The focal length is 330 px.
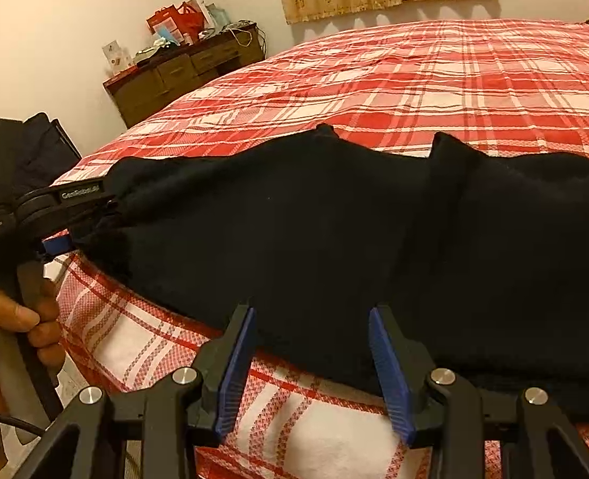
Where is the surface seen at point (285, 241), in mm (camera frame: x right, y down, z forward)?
(-5, 1, 190)

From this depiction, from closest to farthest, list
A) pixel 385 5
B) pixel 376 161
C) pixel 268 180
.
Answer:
pixel 376 161
pixel 268 180
pixel 385 5

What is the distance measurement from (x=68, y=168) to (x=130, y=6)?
140.5 centimetres

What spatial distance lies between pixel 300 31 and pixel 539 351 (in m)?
2.695

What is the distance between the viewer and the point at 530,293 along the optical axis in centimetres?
10.9

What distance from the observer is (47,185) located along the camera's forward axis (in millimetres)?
1441

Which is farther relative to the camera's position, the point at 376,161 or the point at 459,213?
the point at 376,161

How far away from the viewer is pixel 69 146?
1585 millimetres

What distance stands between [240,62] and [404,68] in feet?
7.158

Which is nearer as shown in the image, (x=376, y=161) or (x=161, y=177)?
(x=376, y=161)

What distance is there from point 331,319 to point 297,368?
0.029m

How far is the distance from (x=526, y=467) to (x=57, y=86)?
7.941ft

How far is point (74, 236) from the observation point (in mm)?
262

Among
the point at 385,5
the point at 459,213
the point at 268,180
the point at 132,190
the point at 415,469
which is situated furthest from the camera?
the point at 385,5

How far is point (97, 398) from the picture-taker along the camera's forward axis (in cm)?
6.6

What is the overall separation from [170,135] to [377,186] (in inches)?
15.24

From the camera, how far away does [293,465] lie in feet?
0.367

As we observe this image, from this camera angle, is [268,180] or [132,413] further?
[268,180]

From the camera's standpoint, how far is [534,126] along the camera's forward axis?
0.204 meters

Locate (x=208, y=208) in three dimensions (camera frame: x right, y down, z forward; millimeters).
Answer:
(-67, -24, 246)

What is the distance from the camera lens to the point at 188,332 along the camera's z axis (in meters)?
0.184

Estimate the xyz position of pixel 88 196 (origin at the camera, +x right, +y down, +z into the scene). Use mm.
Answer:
(-152, -30, 204)

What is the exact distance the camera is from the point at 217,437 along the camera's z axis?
0.212 feet
